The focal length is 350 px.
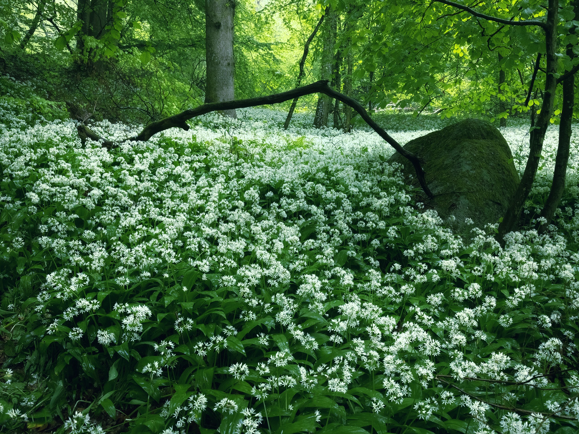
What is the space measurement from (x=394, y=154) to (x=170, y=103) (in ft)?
22.0

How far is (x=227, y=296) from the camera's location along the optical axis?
357cm

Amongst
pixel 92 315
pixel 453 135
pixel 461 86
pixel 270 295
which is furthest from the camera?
pixel 461 86

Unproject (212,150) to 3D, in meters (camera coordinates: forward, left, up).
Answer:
(7.92, 1.73, 1.51)

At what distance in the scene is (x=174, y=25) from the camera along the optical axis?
1458 cm

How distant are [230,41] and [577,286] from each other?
36.5 ft

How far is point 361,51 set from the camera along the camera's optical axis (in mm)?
6467

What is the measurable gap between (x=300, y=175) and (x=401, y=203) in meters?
1.95

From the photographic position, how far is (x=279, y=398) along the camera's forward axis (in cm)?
249

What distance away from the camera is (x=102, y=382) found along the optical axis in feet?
9.50

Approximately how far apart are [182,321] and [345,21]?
599 centimetres

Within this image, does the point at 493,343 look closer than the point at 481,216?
Yes

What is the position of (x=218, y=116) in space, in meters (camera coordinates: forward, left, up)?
(11.41, 2.31, 3.26)

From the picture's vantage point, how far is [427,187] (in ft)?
20.3

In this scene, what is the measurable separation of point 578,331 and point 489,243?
6.36 ft

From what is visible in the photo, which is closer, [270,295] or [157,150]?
[270,295]

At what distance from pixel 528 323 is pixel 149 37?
18639mm

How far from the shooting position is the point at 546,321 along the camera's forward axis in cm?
322

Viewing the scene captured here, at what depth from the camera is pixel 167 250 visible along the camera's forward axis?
12.2 feet

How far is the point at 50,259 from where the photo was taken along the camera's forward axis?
3888 millimetres

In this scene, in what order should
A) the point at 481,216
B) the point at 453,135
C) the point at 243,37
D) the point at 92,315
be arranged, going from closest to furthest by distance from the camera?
the point at 92,315 → the point at 481,216 → the point at 453,135 → the point at 243,37

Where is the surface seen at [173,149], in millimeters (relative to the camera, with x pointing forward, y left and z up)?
(7567, 2510, 1447)

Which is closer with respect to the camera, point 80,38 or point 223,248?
point 223,248
